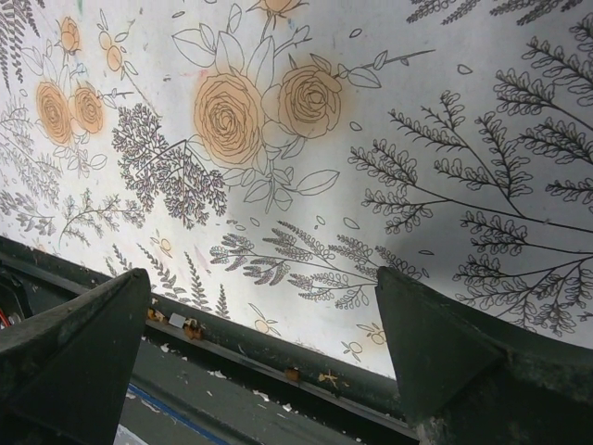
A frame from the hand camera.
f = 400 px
In the actual world, the surface at (166, 305) is how far from the surface at (30, 333)? Roughly is fine. Tell me briefly. Close to 0.20 meters.
How far off is the surface at (156, 100) from whoever took this picture? Roughly is fine. Tell me briefly. It's 0.19 meters away.
From the surface at (156, 100), how far is the surface at (171, 394)? Roughly is fine. Tell me briefly. They're about 0.21 meters apart.
